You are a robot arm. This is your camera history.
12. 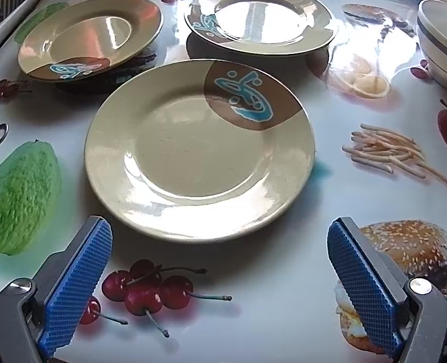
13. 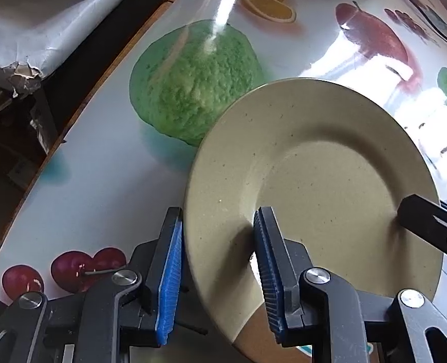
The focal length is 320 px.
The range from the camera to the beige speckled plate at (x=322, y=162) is six inches.
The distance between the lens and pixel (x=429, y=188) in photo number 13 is six inches.
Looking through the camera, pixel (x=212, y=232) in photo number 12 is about six inches away.
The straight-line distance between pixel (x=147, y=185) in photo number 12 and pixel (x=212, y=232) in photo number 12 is two inches.
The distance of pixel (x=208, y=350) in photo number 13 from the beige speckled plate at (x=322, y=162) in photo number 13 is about four inches.
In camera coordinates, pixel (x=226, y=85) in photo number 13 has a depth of seven inches.
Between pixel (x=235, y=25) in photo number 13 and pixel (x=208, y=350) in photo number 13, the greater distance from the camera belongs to pixel (x=235, y=25) in photo number 13.
